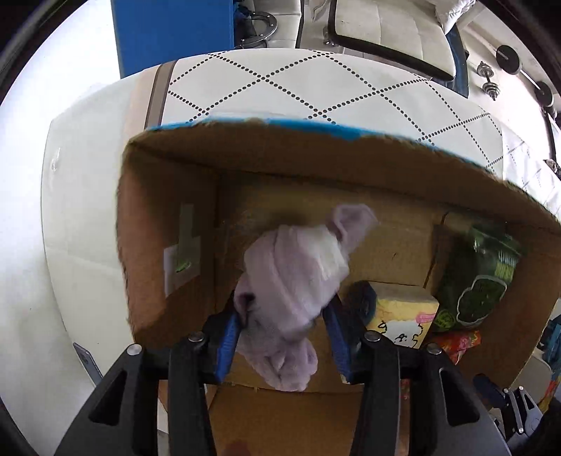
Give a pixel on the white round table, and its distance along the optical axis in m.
I don't see a white round table.
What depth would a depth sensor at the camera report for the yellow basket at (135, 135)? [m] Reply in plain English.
I'd need a view that shows the yellow basket, and this one doesn't.
For the point at (275, 185) and the point at (110, 307), which is farther from the camera? Reply in plain English.
In terms of distance to the camera, between the point at (275, 185) and the point at (110, 307) the larger belongs to the point at (110, 307).
Could you estimate how far the quilted dotted mat at (315, 87) is from the camera? [m] Reply in plain English.
From where the picture was taken, the quilted dotted mat at (315, 87) is about 0.154 metres away.
